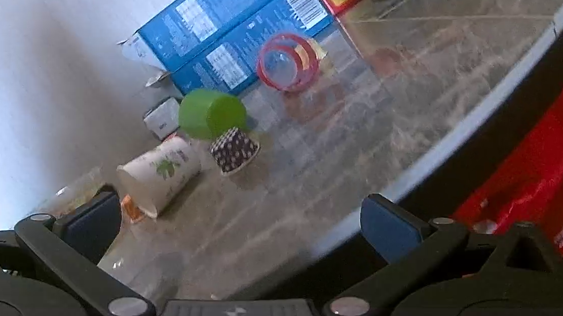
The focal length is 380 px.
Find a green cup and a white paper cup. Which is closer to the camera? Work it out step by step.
Green cup: pixel (208, 113), depth ≈ 45.9 cm
White paper cup: pixel (154, 177), depth ≈ 40.0 cm
Depths: 40.0 < 45.9
Answer: white paper cup
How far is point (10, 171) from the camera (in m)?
0.958
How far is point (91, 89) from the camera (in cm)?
94.1
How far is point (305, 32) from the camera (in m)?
0.692
